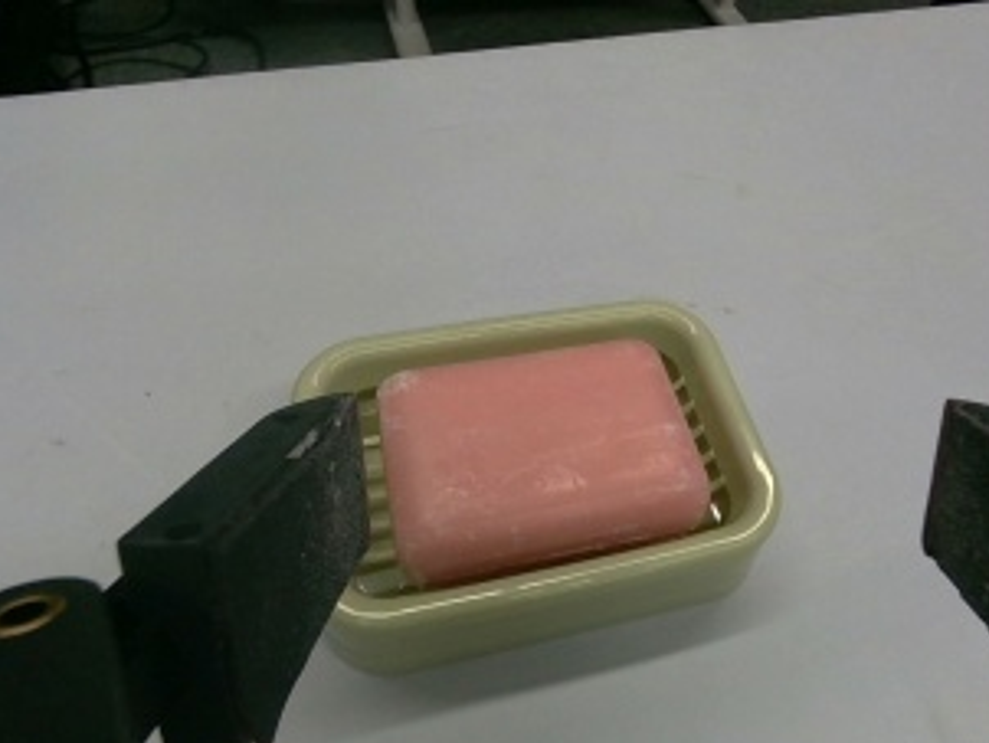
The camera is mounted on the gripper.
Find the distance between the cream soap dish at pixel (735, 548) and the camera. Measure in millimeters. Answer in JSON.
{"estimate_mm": 179}
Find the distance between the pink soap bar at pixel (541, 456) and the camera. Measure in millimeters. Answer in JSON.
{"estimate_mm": 171}
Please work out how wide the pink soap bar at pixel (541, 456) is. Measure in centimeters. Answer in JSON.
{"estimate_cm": 5.3}
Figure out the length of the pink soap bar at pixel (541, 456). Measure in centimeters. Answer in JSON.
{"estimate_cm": 7.5}
